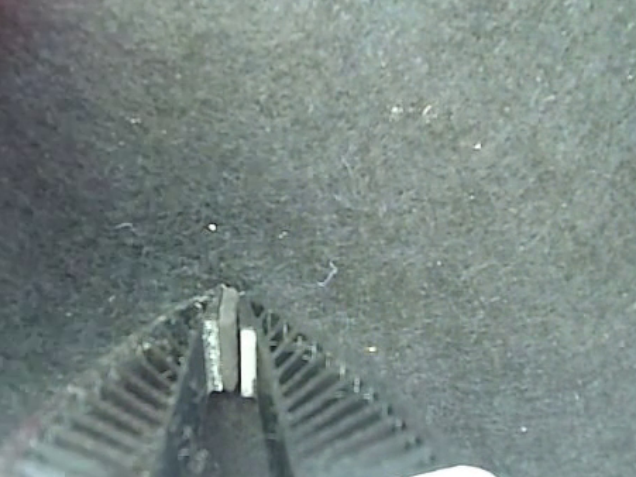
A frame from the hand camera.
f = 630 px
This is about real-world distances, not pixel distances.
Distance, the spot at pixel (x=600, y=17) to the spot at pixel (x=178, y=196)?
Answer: 7.6 cm
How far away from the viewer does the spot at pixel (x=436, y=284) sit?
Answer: 11.5 cm
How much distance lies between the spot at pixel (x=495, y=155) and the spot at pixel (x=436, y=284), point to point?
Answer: 2.5 cm
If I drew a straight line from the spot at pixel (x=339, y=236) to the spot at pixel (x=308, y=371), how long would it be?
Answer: 2.5 cm
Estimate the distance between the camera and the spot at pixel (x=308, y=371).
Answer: 9.9 cm
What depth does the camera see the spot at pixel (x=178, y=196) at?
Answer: 10.7 cm
